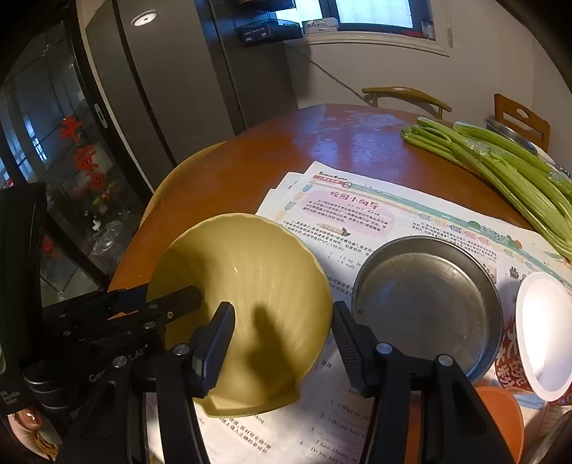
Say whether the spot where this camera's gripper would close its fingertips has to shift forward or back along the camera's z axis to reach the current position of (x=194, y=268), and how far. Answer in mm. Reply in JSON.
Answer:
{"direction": "forward", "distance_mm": 35}

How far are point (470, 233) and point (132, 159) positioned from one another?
169.6cm

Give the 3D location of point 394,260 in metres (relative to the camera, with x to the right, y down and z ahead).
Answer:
(0.099, 0.010, 0.179)

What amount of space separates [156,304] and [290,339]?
8.7 cm

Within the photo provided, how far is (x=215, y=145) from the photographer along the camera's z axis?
0.527 meters

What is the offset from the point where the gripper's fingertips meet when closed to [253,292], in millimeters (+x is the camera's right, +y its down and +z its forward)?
(-23, -6, 23)

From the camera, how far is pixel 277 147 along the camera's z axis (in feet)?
1.229

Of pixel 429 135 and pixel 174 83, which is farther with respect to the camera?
pixel 174 83

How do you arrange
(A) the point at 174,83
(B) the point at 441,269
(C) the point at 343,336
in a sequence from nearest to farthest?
1. (C) the point at 343,336
2. (B) the point at 441,269
3. (A) the point at 174,83

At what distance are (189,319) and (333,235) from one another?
0.154 meters

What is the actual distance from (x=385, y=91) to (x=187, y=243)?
4.114ft

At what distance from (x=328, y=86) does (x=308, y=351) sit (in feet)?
4.449

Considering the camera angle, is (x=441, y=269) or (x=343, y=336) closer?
(x=343, y=336)

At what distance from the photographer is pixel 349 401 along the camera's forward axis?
0.118 meters

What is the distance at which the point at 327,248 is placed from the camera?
0.673 feet

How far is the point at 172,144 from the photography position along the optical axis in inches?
36.01

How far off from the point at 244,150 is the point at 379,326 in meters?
0.378

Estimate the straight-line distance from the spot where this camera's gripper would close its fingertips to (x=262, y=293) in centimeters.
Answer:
2.5

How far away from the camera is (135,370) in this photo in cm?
6.1

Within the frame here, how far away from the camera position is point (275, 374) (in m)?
0.124

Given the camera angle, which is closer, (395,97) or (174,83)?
(174,83)

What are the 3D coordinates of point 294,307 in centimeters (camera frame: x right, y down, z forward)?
(0.7, 3.7, 13.4)

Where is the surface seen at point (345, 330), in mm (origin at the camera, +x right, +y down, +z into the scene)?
(27, 36, 90)

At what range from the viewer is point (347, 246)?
0.203 meters

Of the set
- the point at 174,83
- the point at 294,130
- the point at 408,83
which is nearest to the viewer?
the point at 294,130

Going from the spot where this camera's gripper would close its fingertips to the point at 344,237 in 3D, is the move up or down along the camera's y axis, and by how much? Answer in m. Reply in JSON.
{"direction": "up", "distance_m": 0.048}

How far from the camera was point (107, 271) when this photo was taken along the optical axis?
113.5 centimetres
